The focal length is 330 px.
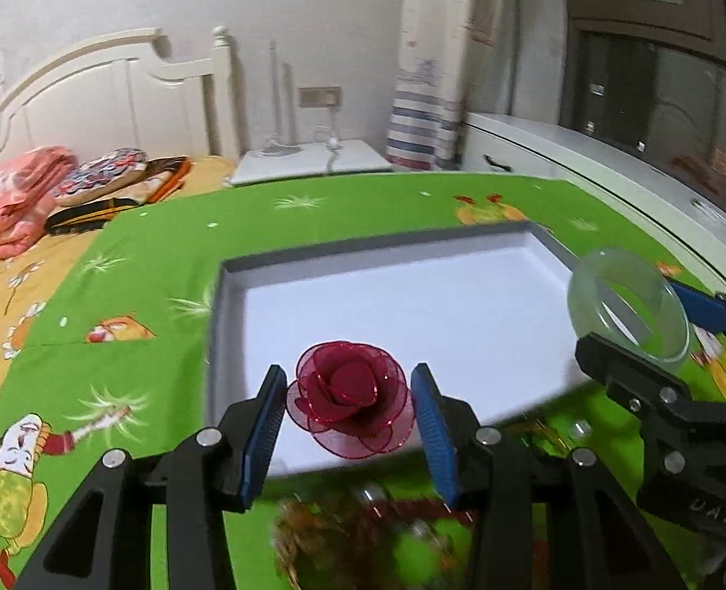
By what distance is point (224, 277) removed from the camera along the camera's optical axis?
231 millimetres

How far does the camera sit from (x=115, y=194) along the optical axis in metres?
0.771

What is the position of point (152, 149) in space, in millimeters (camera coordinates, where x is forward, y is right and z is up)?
(1087, -865, 604)

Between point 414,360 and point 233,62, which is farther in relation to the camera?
point 233,62

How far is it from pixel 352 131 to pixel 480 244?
1.197 m

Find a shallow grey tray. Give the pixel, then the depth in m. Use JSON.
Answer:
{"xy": [221, 325], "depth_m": 0.198}

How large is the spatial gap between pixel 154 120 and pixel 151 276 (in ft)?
3.920

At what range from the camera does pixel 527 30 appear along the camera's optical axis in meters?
0.702

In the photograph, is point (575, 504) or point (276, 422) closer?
point (575, 504)

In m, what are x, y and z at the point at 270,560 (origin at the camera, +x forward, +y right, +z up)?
(0.110, -0.039, -0.119)

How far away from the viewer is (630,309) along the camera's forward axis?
195 mm

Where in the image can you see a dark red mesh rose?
(351, 405)

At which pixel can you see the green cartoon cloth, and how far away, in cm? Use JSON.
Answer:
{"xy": [145, 260], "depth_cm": 29.3}

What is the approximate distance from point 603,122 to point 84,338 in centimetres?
131.8

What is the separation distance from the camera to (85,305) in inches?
9.26

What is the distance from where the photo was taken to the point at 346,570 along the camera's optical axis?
94 millimetres

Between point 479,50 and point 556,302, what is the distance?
83.8 cm

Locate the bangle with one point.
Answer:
(627, 309)

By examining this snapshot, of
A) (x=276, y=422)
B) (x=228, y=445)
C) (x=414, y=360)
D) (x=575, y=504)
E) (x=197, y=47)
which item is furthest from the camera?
(x=197, y=47)

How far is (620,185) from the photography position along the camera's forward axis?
1.348 feet

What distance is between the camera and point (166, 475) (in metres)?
0.063
